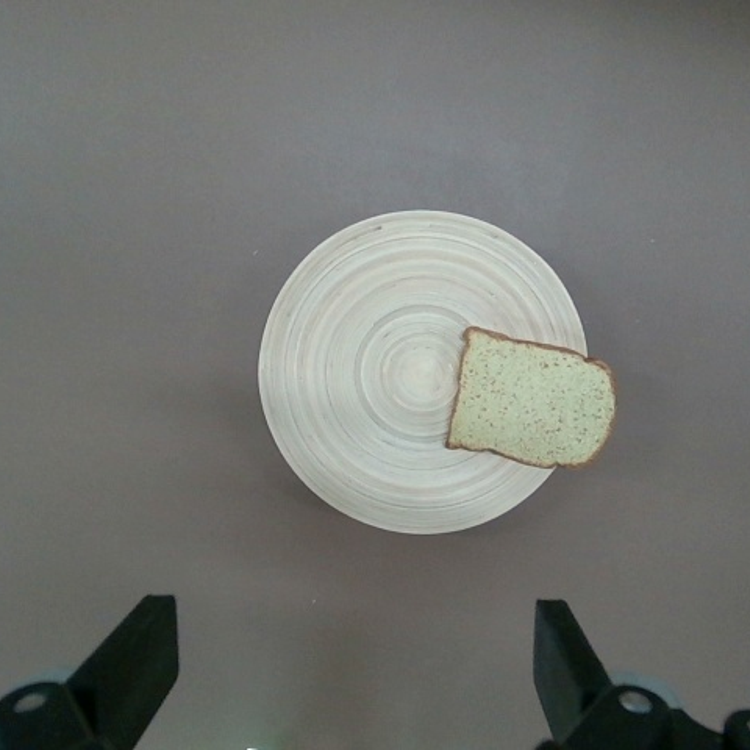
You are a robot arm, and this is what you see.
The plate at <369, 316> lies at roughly 56.9 centimetres from the camera.
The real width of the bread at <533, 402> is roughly 14.0 centimetres.
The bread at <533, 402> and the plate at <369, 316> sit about 17.0 centimetres from each other.
